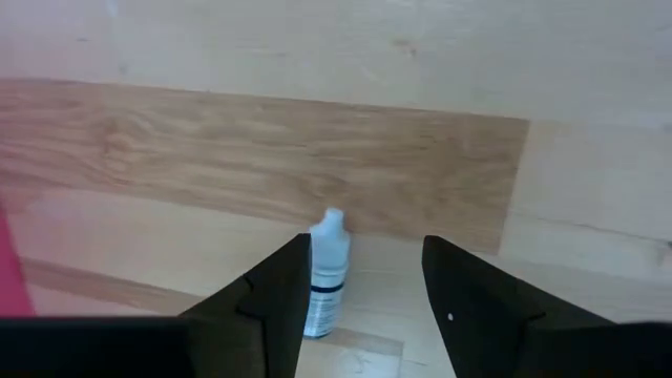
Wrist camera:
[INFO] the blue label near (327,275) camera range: 12 cm
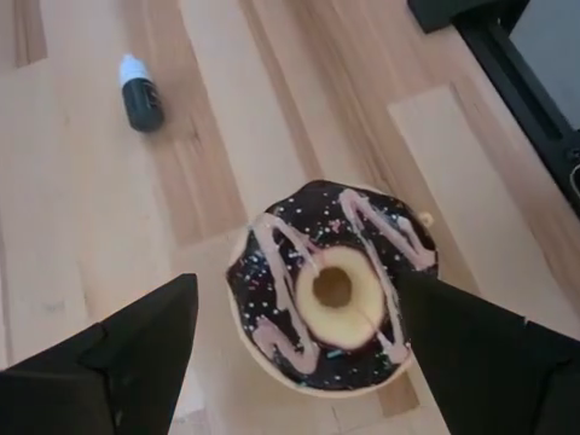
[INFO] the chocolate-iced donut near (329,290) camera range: 14 cm
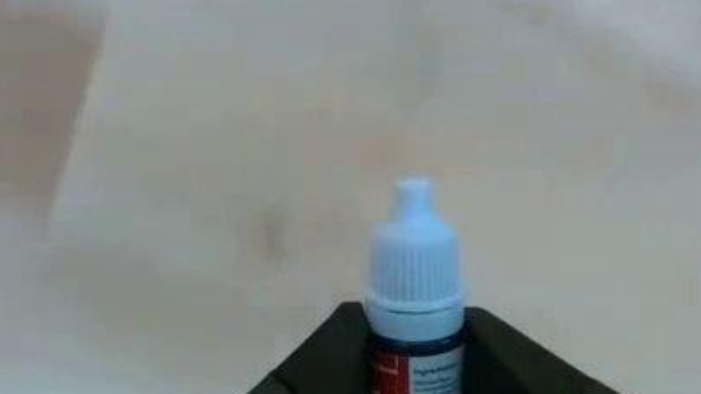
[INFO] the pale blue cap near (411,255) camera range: 9 cm
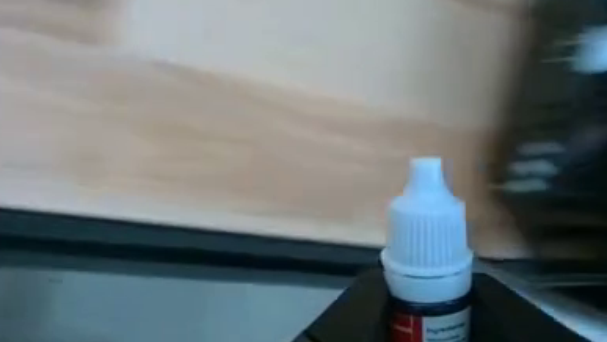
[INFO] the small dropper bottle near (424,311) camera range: 9 cm
